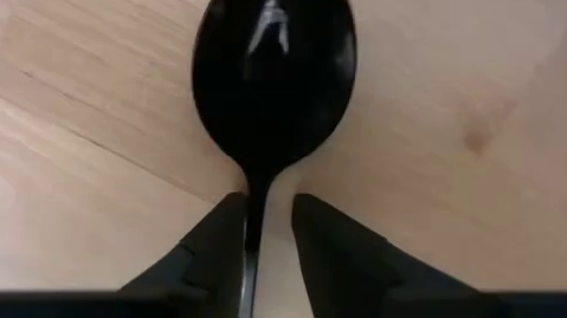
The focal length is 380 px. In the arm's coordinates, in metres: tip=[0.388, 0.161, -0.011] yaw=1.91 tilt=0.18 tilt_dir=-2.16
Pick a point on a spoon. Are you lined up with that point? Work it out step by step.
Spoon: pixel (274, 53)
Going straight down, the gripper lands at: (278, 201)
Error right in the image ≈ -0.002 m
Error up in the image ≈ 0.043 m
Image right, in the arm's axes = (cos(yaw), sin(yaw)) = (cos(1.91), sin(1.91)) = (-0.333, 0.943)
Image up, in the arm's axes = (-sin(yaw), cos(yaw)) = (-0.943, -0.333)
Move = error right · image right + error up · image up = -0.002 · (-0.333, 0.943) + 0.043 · (-0.943, -0.333) = (-0.040, -0.016) m
New position = tip + move = (0.388, 0.161) + (-0.040, -0.016) = (0.348, 0.145) m
Length of the move = √((-0.040)² + (-0.016)²) = 0.043 m
Lined up (within 0.02 m)? 0.043 ≥ 0.02, so no
